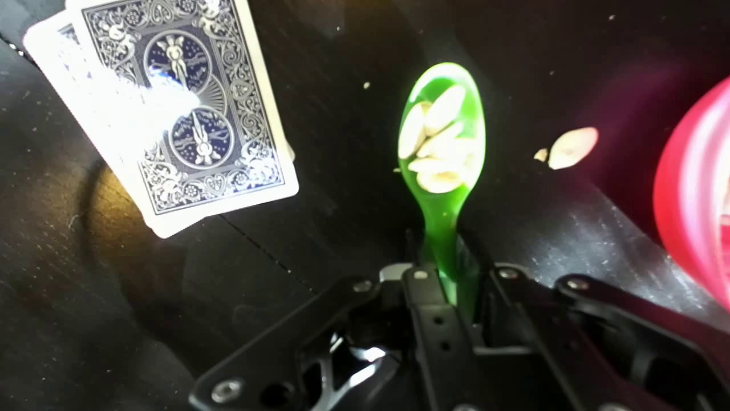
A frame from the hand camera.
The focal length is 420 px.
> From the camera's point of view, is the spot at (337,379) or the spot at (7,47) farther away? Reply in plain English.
That's the spot at (7,47).
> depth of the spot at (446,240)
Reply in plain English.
Its depth is about 16 cm.
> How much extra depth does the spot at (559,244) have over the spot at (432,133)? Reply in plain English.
Close to 3 cm.
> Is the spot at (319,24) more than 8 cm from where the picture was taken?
Yes.
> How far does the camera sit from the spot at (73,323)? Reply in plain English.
The spot at (73,323) sits about 18 cm away.
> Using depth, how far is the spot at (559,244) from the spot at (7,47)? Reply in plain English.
I'd say 23 cm.
